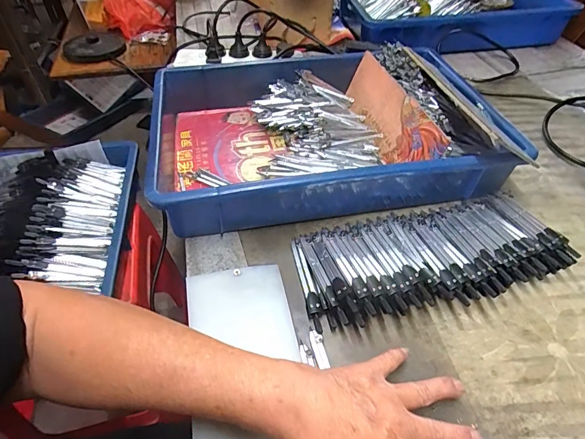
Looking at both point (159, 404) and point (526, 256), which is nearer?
point (159, 404)

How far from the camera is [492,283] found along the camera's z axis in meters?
0.36

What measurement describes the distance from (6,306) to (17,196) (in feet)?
1.53

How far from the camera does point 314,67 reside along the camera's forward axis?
580 millimetres

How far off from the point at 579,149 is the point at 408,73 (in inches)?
10.52

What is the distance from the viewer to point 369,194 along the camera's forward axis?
0.45m

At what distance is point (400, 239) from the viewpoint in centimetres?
40.9

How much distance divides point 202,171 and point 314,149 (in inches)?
5.81

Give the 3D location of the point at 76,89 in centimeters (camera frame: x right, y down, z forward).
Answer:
(-89.8, -54.2, 158.0)

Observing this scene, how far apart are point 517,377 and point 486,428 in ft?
0.19

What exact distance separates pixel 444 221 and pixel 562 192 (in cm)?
18.2

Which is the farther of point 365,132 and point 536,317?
point 365,132

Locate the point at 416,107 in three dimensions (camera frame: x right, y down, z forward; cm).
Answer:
(15.0, -13.5, 46.1)

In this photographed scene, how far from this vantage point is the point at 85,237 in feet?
1.81

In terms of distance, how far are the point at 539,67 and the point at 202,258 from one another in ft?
2.25

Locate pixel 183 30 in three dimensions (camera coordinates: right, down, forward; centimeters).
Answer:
(-22.2, -38.6, 77.5)

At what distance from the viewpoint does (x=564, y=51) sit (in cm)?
72.7

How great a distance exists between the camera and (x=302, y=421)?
23.9 cm

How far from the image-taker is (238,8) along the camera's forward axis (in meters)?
0.83

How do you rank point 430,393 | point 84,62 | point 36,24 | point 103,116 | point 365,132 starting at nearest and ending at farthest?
point 430,393, point 365,132, point 84,62, point 103,116, point 36,24

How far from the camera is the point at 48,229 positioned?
20.82 inches

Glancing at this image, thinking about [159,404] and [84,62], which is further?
[84,62]

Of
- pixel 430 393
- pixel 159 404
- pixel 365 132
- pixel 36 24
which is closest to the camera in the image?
pixel 159 404
